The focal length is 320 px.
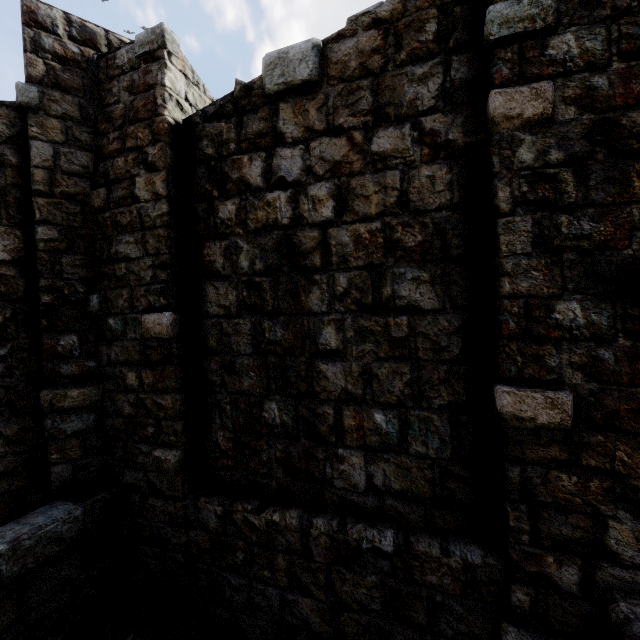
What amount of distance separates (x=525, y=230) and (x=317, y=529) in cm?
341

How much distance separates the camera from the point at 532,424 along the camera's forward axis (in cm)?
247

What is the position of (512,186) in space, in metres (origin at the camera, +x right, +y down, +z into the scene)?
(1.51, -1.05, 2.52)

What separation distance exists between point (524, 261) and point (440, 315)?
32.4 inches

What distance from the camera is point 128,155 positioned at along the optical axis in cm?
396

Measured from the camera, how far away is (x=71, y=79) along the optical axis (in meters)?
4.03

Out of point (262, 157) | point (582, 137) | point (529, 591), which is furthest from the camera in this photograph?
point (262, 157)

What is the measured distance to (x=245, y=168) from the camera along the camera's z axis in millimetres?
3717

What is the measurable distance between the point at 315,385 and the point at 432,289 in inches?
62.3

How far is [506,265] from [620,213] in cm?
79

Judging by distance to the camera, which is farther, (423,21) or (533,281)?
(423,21)

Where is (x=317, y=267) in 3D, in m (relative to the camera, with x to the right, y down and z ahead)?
(-0.03, -0.57, 3.46)

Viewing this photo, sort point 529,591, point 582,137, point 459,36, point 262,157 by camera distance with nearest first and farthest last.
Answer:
1. point 582,137
2. point 529,591
3. point 459,36
4. point 262,157

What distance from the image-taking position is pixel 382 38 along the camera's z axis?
317 centimetres

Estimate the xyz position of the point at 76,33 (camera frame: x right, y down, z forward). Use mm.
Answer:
(-3079, -3623, 4047)

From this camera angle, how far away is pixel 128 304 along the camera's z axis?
4.04 metres

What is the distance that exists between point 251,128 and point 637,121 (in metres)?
3.45

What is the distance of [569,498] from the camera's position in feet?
8.09

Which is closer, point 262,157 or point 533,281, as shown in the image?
point 533,281

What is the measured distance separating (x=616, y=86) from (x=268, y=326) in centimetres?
352

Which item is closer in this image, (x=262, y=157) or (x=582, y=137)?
(x=582, y=137)

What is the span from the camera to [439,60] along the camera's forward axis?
2996 mm

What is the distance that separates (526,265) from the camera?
250 cm
